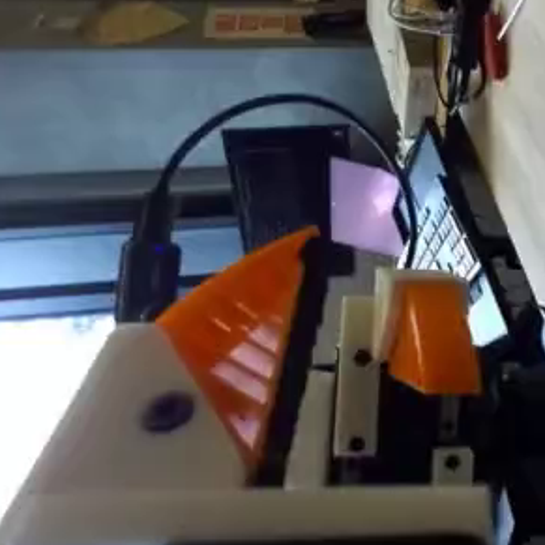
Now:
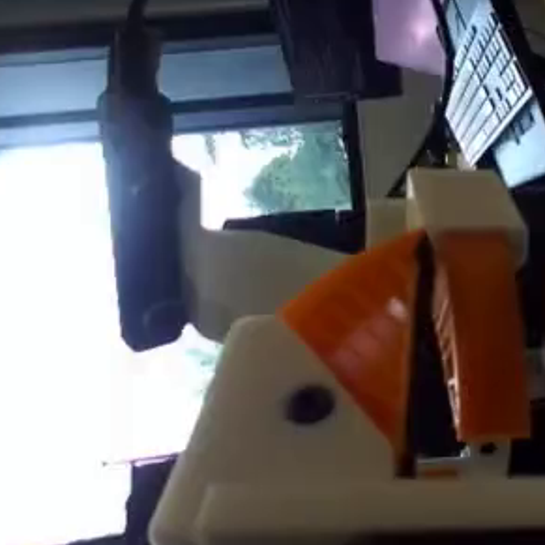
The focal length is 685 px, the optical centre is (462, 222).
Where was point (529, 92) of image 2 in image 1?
[477, 266]
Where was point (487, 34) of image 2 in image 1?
[440, 215]
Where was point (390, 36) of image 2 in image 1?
[346, 219]
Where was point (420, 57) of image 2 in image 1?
[376, 239]
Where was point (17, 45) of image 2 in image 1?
out of view
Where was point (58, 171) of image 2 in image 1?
out of view
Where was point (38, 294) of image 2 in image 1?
out of view
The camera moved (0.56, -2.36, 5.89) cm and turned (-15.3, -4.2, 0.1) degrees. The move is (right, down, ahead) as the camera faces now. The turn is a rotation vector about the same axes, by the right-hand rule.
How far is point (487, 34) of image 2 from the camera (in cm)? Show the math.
Same point in image 1: (440, 215)
Lens distortion: small
Corrected for the turn = (440, 215) rotated by (15.3, 4.2, -0.1) degrees = (490, 27)
Parallax in y = 27 - 34 = -7 px, too small to triangulate
Depth: about 81.0 cm
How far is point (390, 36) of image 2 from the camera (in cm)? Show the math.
Same point in image 1: (346, 219)
Lens distortion: small
Corrected for the turn = (346, 219) rotated by (15.3, 4.2, -0.1) degrees = (394, 32)
Parallax in x = 394 - 390 = 4 px, too small to triangulate
Depth: about 223.9 cm
